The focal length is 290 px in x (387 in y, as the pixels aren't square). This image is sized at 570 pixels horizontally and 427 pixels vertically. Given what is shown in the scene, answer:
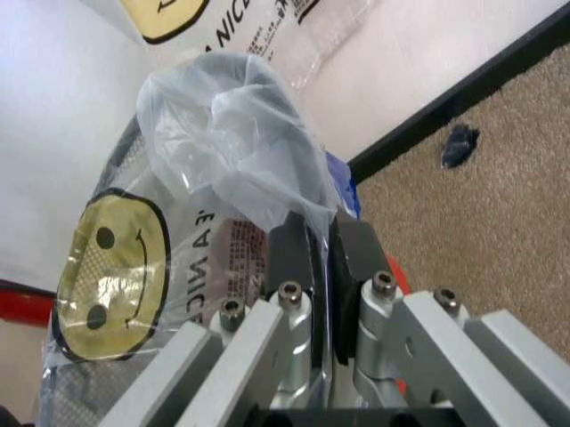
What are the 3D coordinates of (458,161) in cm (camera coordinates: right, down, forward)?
(26.7, -6.2, 43.7)

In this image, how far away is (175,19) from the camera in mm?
269

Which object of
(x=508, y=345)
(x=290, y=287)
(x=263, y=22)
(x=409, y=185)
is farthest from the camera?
(x=409, y=185)

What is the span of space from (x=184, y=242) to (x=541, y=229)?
16.48 inches

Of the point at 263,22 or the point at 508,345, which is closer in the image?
the point at 508,345

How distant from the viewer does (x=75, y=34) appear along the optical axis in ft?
1.083

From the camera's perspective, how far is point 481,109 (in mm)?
434

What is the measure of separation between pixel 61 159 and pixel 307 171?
500 mm

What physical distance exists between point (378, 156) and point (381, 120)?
5.3cm

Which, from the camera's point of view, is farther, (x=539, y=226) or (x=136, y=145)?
(x=539, y=226)

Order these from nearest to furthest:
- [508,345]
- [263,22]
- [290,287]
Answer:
[508,345]
[290,287]
[263,22]

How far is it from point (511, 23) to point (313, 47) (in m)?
0.259

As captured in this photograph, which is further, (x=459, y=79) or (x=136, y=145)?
(x=459, y=79)

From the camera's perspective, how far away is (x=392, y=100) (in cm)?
43.3

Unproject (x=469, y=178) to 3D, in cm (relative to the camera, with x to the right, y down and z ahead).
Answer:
(27.6, -4.1, 42.3)

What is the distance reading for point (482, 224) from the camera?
39.7cm

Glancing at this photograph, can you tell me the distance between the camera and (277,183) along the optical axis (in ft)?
0.371

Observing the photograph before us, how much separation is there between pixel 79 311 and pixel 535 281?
1.559 ft

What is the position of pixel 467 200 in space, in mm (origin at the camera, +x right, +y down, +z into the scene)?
(268, -16, 417)

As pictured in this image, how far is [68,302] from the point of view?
8.34 inches

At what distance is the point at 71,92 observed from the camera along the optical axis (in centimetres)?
37.7

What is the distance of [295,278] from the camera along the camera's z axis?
9.4 cm

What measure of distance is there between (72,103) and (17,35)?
77 millimetres
